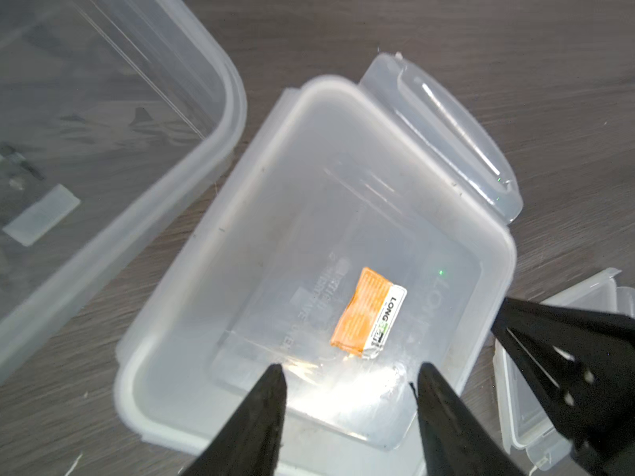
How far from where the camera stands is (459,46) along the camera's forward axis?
237mm

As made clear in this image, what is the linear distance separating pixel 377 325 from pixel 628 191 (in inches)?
17.60

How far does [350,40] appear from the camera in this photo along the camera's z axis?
21.0cm

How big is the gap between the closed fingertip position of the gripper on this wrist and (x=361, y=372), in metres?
0.068

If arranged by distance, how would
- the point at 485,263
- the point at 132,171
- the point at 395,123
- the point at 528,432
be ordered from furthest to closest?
the point at 528,432 → the point at 132,171 → the point at 485,263 → the point at 395,123

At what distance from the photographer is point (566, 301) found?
0.942ft

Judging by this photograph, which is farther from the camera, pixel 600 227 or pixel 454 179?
pixel 600 227

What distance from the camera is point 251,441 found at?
0.069m

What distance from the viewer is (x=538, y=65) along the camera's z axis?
26.6cm

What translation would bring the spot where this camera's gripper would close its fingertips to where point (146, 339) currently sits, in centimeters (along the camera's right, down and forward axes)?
(-7.6, -1.1, 1.5)

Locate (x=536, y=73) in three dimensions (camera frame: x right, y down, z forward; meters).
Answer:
(0.245, -0.171, 0.266)

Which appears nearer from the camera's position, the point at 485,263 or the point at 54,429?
the point at 485,263

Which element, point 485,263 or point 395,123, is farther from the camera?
point 485,263

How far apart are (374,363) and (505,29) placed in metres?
0.331

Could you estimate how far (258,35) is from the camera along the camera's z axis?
0.633ft

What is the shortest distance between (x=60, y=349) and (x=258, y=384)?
0.537 feet

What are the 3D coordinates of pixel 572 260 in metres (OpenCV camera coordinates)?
(0.317, 0.026, 0.297)

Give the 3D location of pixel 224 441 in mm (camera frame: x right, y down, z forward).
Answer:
(-21, 44, 66)

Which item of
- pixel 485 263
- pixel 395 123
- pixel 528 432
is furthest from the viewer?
pixel 528 432

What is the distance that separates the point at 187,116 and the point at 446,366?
22.8 centimetres

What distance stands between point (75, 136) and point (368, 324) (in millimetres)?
201

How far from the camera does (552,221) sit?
284 mm

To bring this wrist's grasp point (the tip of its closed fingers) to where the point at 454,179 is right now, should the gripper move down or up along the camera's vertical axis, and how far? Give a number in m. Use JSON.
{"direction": "up", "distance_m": 0.077}

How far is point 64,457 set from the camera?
0.600 ft

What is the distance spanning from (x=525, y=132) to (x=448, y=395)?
31.0 centimetres

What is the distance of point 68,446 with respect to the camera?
183 mm

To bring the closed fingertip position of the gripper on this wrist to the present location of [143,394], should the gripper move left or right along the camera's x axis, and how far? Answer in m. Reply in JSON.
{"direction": "left", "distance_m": 0.077}
